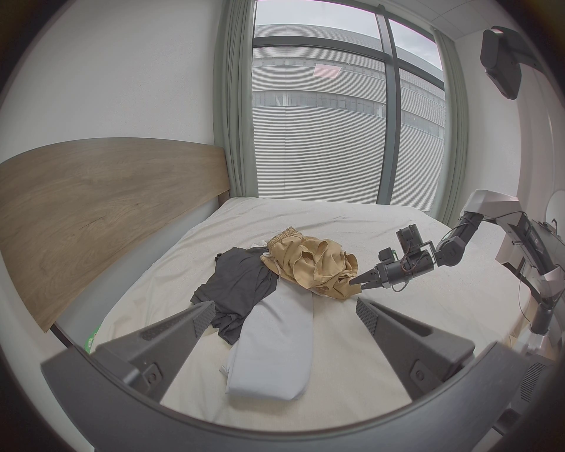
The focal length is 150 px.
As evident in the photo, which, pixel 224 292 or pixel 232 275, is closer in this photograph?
pixel 224 292

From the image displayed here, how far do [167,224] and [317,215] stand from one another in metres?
0.88

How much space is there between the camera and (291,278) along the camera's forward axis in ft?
1.39

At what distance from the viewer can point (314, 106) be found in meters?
1.20

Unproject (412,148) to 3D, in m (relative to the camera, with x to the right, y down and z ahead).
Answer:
(1.389, -0.827, 1.190)

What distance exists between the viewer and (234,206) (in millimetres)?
1138

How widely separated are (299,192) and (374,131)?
1.03 m

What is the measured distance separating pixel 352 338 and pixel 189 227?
914 millimetres

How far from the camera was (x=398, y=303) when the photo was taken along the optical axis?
0.36 metres

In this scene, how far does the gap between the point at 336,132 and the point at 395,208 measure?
941mm

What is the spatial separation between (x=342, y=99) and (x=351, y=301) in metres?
1.69

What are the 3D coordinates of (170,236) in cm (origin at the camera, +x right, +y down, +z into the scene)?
(-53.4, 4.8, 63.2)

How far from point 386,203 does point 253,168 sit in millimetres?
1393

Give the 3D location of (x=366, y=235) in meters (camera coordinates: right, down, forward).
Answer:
(0.450, 0.048, 0.748)

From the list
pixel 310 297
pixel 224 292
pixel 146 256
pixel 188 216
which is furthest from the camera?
pixel 188 216

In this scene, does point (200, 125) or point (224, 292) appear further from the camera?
point (200, 125)

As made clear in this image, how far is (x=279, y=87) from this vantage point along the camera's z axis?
113.7 centimetres

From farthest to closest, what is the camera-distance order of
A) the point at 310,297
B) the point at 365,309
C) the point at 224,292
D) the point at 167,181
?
1. the point at 167,181
2. the point at 310,297
3. the point at 224,292
4. the point at 365,309

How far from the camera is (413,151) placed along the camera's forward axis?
1.20m

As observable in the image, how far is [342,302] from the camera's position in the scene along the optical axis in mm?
390

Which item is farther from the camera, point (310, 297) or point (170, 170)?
point (170, 170)

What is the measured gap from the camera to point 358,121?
123.2 cm

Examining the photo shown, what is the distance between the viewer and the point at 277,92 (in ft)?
3.79
